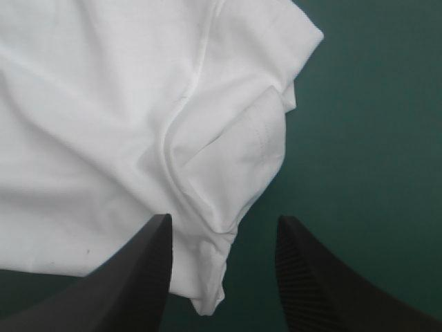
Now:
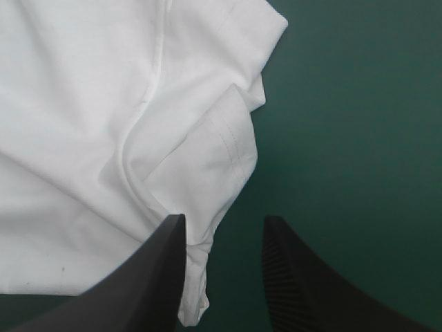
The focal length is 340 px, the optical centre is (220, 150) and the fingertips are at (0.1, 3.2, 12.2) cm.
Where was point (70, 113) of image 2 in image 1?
[114, 103]
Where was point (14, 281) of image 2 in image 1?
[38, 261]
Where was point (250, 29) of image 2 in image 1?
[289, 38]
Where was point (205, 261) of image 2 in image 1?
[227, 252]
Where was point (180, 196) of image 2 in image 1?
[213, 185]
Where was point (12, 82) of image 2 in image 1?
[63, 71]
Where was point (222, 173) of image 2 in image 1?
[253, 168]
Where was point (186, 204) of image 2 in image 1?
[218, 193]
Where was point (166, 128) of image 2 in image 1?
[204, 122]
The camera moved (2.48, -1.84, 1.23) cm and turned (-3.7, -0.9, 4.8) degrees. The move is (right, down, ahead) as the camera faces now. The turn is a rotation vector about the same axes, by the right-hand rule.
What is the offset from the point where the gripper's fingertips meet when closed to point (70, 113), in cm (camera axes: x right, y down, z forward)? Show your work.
In image 1: (114, 103)
Lens distortion: small
With the camera's turn undone = (114, 103) rotated by (3.7, 0.9, -4.8) degrees = (114, 90)
Disparity in x = 114 - 70 = 44 px
Pixels from centre = 114 - 220 = -106 px
Depth = (focal length * move right - pixels from centre * move ahead) / disparity = (340 * 2.48 - (-106) * 1.23) / 44 = (843.2 - (-130.38)) / 44 = 973.58 / 44 = 22.1 cm
Right of the camera ≈ -9.6 cm
Down from the camera ≈ -2.3 cm
From the fingertips = (right, down, depth) - fingertips = (-9.6, -2.3, 22.1) - (0.1, 3.2, 12.2) = (-9.7, -5.5, 9.9) cm
Is that point where the fingertips would close? no
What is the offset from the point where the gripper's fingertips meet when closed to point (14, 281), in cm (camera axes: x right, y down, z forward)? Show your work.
In image 1: (38, 261)
Lens distortion: small
With the camera's turn undone = (38, 261) rotated by (3.7, 0.9, -4.8) degrees = (57, 251)
Disparity in x = 57 - 14 = 43 px
Pixels from centre = 57 - 220 = -163 px
Depth = (focal length * move right - pixels from centre * move ahead) / disparity = (340 * 2.48 - (-163) * 1.23) / 43 = (843.2 - (-200.49)) / 43 = 1043.69 / 43 = 24.3 cm
Right of the camera ≈ -14.6 cm
Down from the camera ≈ 9.3 cm
From the fingertips = (right, down, depth) - fingertips = (-14.6, 9.3, 24.3) - (0.1, 3.2, 12.2) = (-14.7, 6.1, 12.1) cm
Is that point where the fingertips would close? no
